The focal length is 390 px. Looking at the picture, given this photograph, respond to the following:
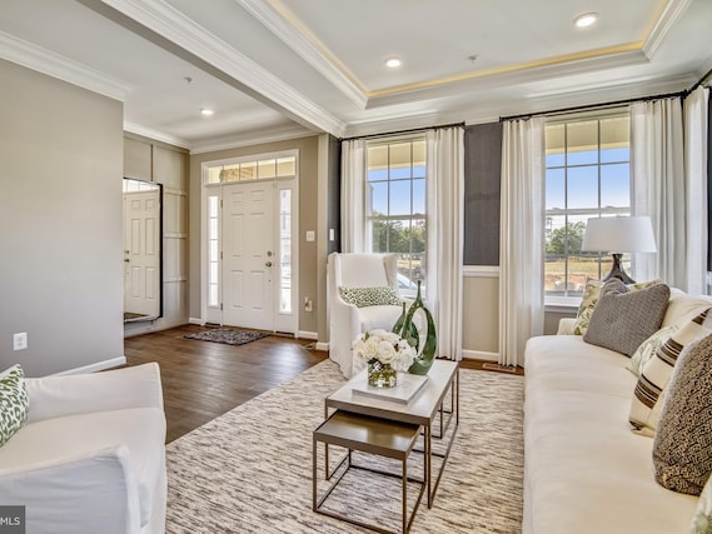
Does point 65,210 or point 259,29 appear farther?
point 65,210

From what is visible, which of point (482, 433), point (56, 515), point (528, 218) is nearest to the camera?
point (56, 515)

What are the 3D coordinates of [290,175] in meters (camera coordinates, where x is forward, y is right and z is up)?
(5.05, -0.84, 1.18)

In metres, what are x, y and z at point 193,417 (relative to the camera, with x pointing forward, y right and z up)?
(2.62, -1.10, -1.01)

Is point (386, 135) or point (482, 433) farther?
point (386, 135)

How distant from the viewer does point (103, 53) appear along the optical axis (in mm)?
3042

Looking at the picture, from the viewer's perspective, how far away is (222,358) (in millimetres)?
4014

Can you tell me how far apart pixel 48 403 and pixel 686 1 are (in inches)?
151

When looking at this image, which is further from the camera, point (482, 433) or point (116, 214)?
point (116, 214)

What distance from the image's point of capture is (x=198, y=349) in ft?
14.2

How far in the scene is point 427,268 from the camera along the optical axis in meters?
4.24

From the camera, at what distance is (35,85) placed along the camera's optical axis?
2996 mm

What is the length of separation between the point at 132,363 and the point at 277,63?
3.07 m

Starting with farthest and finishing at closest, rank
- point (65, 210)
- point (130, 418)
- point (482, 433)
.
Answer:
point (65, 210)
point (482, 433)
point (130, 418)

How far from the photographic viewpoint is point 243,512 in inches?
65.8

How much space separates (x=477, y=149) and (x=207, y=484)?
3.72 metres

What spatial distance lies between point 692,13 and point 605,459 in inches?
109

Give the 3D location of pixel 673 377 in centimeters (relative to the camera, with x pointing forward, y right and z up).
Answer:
(118, 91, -32)

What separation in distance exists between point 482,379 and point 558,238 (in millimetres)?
1582

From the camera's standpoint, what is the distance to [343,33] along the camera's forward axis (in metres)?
2.86

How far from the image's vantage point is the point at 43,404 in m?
1.45

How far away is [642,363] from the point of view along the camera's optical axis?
6.35 ft

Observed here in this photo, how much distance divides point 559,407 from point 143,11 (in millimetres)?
2930
